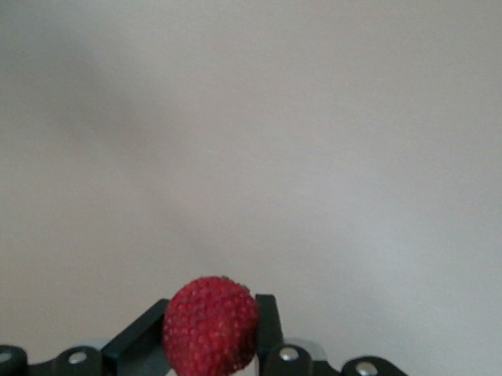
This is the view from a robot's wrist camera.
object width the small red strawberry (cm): 3
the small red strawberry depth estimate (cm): 13
